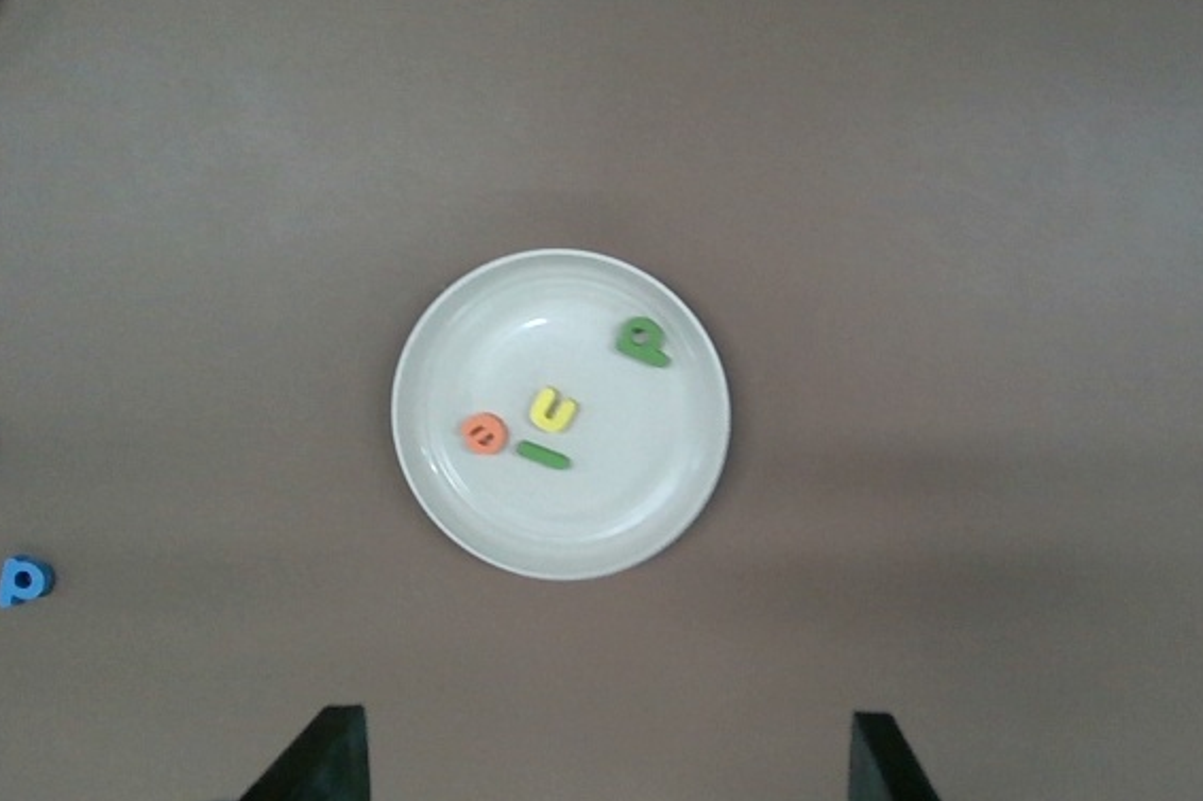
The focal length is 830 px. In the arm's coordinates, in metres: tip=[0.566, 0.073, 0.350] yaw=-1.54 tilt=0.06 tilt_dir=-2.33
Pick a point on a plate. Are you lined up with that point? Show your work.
Plate: at (564, 406)
Where the gripper would land: (624, 438)
Error right in the image ~ -0.035 m
Error up in the image ~ 0.022 m
Image right, in the arm's axes = (cos(yaw), sin(yaw)) = (cos(-1.54), sin(-1.54)) = (0.031, -1.000)
Image up, in the arm's axes = (-sin(yaw), cos(yaw)) = (1.000, 0.031)
Move = error right * image right + error up * image up = -0.035 * (0.031, -1.000) + 0.022 * (1.000, 0.031) = (0.021, 0.036) m
New position = tip + move = (0.566, 0.073) + (0.021, 0.036) = (0.587, 0.109) m
Distance to move = sqrt(0.021**2 + 0.036**2) = 0.042 m
Lined up (within 0.02 m)? 0.042 >= 0.02, so no
